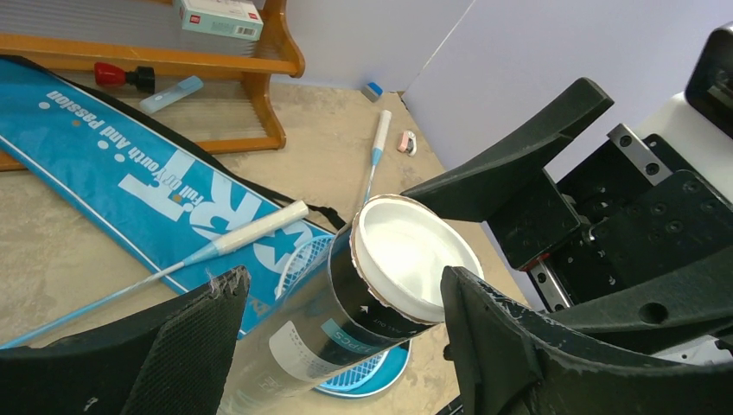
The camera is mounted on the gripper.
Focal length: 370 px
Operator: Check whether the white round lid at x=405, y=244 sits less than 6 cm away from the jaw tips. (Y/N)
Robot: Y
